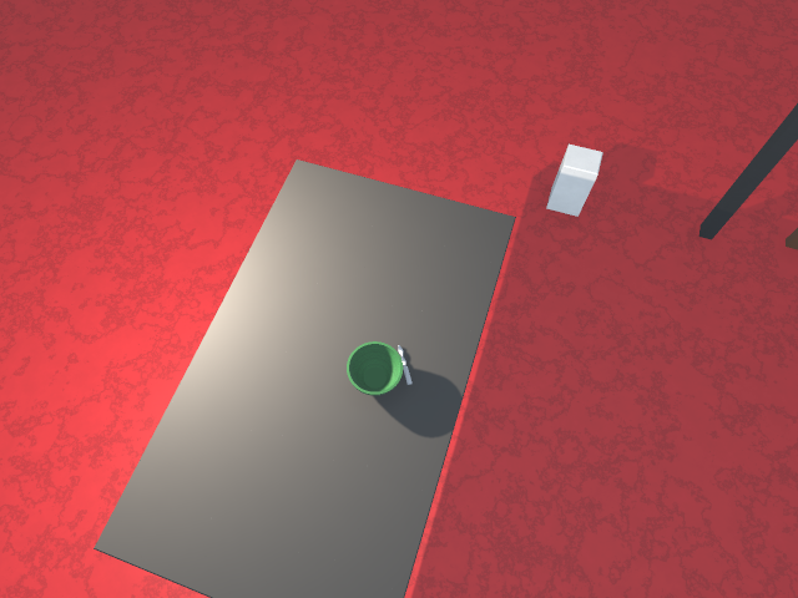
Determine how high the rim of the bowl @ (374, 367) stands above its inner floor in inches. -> ~2.0 inches
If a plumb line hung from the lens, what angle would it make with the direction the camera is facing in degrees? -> ~28 deg
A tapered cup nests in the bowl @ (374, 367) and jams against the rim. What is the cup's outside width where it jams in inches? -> ~3.6 inches
